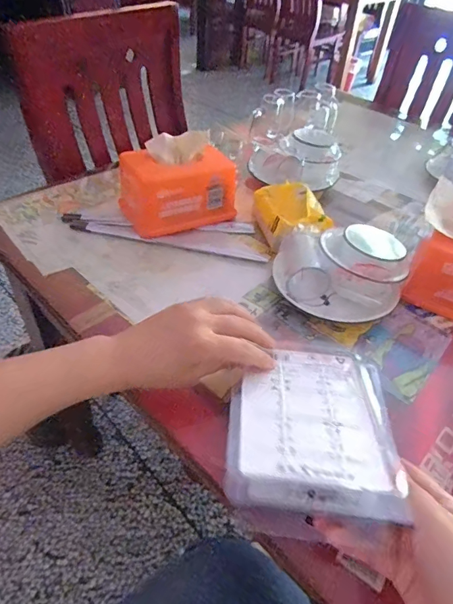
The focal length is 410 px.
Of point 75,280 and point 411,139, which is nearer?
point 75,280

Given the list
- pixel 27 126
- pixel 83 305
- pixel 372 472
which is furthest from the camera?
pixel 27 126

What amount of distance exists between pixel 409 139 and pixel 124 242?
835mm

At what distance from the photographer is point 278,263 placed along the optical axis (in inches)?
20.28

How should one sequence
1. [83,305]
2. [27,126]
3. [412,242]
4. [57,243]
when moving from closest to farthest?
1. [83,305]
2. [57,243]
3. [412,242]
4. [27,126]

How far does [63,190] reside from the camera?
0.67 meters

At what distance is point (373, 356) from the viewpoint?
18.09 inches

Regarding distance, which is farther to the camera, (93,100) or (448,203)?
(93,100)

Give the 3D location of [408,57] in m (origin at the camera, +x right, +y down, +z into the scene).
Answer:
(0.474, -0.637, 1.047)

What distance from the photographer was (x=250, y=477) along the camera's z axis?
0.978 ft

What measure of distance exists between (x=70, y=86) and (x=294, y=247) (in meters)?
0.54

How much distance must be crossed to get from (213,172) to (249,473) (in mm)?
411

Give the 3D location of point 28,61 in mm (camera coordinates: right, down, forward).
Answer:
(-313, -381, 632)

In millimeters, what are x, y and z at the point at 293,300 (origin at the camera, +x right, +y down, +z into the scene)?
(81, -3, 491)

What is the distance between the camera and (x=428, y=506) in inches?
10.91

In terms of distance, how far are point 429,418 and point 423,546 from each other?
16.3cm

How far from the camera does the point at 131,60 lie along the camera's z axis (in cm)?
80.5

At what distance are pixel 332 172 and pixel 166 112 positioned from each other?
1.426 feet

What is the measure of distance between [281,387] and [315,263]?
17.1 centimetres

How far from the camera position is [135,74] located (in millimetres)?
825

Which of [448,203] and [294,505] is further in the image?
[448,203]

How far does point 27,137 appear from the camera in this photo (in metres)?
0.71

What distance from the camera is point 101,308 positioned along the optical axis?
475mm
